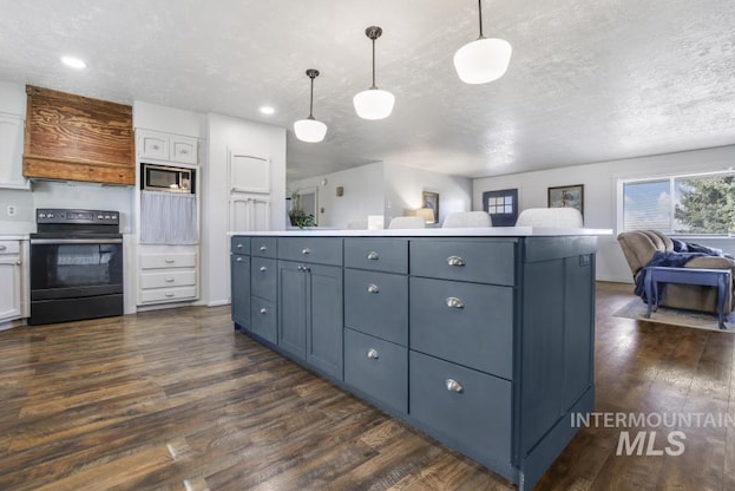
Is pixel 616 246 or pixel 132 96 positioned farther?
pixel 616 246

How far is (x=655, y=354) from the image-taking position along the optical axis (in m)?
2.56

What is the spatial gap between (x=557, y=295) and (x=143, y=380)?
90.8 inches

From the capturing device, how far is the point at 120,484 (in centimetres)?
119

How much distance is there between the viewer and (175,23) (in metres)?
2.45

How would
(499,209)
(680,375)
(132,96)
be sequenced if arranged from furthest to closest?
(499,209), (132,96), (680,375)

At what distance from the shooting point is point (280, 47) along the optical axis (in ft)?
9.15

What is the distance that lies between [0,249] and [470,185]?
8571mm

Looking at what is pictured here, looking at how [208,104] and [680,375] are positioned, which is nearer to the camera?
[680,375]

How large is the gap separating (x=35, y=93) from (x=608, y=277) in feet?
30.2

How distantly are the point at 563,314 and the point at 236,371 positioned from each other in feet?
6.27

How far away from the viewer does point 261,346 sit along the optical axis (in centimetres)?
270

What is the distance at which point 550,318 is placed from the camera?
1.30 meters

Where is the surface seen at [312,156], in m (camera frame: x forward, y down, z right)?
(6.59, -1.72, -1.08)

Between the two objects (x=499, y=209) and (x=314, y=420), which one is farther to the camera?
(x=499, y=209)

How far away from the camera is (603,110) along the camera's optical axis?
4151mm

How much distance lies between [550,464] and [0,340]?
4.09 meters

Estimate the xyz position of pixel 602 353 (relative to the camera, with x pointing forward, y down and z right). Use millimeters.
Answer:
(2590, 812, 1763)

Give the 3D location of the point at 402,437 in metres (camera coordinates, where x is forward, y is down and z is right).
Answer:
(1.49, 0.83, 0.15)

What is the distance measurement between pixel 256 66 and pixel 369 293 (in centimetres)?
259

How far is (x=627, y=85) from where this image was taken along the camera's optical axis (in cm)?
347

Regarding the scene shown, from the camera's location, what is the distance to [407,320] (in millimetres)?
1463

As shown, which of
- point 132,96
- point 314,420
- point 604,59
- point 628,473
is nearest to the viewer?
point 628,473
